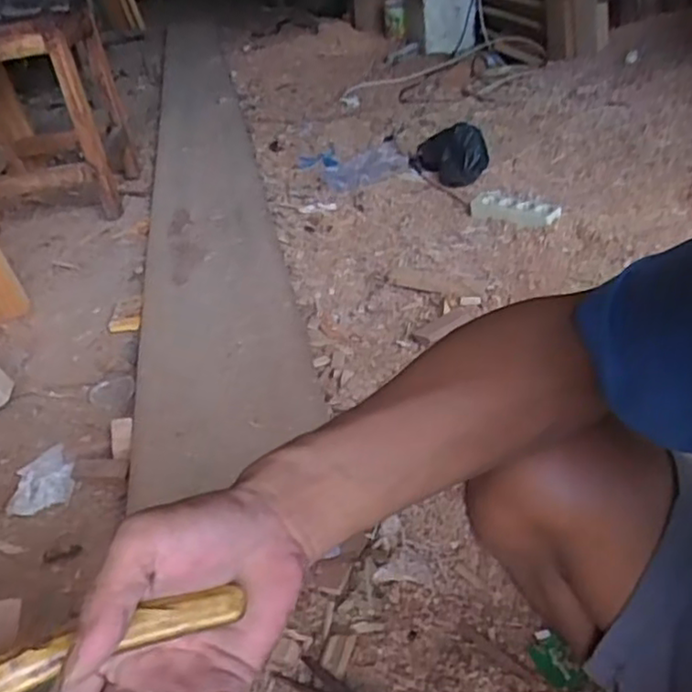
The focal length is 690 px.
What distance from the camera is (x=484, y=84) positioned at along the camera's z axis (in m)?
2.396

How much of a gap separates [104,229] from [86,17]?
526 millimetres

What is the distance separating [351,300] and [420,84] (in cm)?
150.8

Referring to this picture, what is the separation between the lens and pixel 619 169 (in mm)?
1641

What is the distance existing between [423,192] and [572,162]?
37.1 cm

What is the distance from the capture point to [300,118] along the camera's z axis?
2.339 m

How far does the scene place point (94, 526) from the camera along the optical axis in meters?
0.905

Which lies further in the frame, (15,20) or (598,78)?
(598,78)

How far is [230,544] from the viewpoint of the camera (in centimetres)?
29.9

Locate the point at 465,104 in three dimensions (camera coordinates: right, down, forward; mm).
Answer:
(392, -789, 2253)

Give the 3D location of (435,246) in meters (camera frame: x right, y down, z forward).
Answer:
(0.190, -0.212, 1.462)

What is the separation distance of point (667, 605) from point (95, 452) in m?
0.818

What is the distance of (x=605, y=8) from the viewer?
7.443ft

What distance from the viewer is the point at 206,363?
1.108 metres

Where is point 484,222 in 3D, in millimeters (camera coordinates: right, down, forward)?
(308, -273, 1523)

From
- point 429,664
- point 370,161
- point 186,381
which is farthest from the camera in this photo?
point 370,161

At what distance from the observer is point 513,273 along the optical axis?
132.8 centimetres

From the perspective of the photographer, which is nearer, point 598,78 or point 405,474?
point 405,474

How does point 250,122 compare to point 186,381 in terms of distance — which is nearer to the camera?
point 186,381

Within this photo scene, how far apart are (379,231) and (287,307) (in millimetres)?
431

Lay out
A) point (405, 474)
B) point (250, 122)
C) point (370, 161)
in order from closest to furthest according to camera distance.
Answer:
point (405, 474) → point (370, 161) → point (250, 122)

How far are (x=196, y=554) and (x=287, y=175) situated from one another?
170.8 cm

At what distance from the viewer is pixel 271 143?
216.1cm
